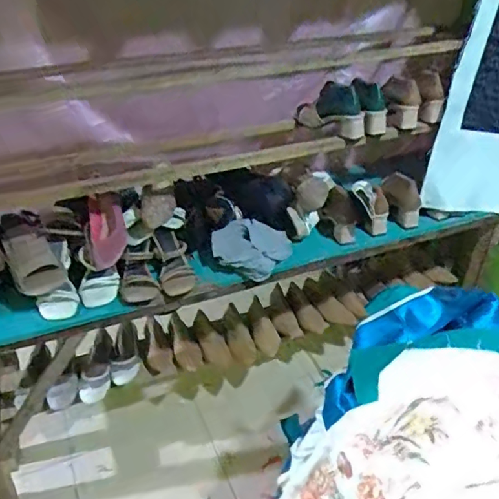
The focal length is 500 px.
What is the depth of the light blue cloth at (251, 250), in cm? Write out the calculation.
Opposite edges: (215, 230), (280, 262)
Actual span ≈ 18.2 cm
Apparent span = sqrt((280 - 215)^2 + (262 - 230)^2) = 72 px
Distance from the camera = focal length * actual span / apparent span = 500 * 18.2 / 72 = 126.4 cm
